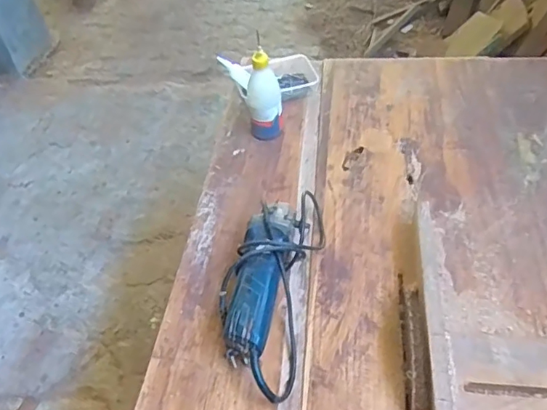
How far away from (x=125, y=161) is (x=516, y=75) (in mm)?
1505

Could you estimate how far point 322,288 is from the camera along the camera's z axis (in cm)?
78.9

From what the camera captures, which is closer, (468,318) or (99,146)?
(468,318)

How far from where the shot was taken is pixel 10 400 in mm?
1479

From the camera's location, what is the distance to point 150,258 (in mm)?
1781

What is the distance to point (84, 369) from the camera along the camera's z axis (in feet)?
5.013

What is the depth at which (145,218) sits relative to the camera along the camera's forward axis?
190.4cm

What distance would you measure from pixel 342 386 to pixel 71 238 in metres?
1.429

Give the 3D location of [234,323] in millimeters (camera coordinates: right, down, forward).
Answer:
(-52, 156, 678)

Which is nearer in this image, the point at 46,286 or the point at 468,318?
the point at 468,318

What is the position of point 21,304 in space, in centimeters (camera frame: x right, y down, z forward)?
(-82.6, 32.7, 167.6)

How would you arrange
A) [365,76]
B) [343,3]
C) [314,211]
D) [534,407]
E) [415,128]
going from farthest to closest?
[343,3] > [365,76] > [415,128] > [314,211] > [534,407]

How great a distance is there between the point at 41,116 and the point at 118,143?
35.9 centimetres

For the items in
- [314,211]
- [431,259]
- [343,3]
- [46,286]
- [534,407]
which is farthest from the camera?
[343,3]

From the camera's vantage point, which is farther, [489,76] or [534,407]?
[489,76]

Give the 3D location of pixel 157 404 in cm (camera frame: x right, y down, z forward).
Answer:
(-15.5, 26.7, 68.6)

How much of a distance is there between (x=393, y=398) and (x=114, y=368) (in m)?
1.103

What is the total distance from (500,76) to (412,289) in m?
0.580

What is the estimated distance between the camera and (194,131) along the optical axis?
218.3 centimetres

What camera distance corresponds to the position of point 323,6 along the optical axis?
109.81 inches

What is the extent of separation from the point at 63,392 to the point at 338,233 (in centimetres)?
108.2

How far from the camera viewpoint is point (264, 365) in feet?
2.327

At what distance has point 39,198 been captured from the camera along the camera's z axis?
1998 mm
